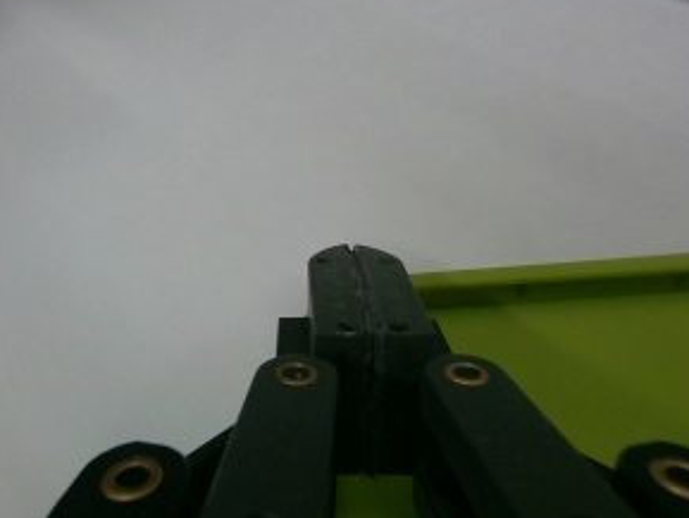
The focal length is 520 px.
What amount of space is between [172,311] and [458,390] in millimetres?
85

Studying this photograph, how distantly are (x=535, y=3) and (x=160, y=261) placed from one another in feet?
0.459

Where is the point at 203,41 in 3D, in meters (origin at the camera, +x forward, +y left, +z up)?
(0.186, 0.052, 0.080)

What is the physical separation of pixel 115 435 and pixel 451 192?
0.100 meters

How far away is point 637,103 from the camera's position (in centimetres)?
14.1

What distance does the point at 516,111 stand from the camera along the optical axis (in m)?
0.146

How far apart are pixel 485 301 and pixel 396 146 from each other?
6.2cm

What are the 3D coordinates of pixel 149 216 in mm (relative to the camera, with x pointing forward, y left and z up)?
(147, 57, 13)

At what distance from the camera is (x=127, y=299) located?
0.437ft

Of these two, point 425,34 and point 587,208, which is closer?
point 587,208

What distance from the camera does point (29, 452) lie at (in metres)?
0.115

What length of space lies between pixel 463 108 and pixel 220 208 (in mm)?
74

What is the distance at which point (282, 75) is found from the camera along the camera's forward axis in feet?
0.556

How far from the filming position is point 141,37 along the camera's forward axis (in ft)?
0.639

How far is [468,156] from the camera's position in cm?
14.0

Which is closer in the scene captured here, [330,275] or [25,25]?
[330,275]

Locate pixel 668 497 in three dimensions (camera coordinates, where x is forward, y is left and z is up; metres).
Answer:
(0.054, -0.032, -0.024)

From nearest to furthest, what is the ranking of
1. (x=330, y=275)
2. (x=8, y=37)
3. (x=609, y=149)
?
(x=330, y=275)
(x=609, y=149)
(x=8, y=37)

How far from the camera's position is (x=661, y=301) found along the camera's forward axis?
0.113 metres

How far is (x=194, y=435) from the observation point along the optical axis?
11.2 centimetres

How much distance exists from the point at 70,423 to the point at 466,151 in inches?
4.76

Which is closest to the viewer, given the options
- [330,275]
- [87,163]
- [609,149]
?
[330,275]

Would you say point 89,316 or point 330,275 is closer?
point 330,275
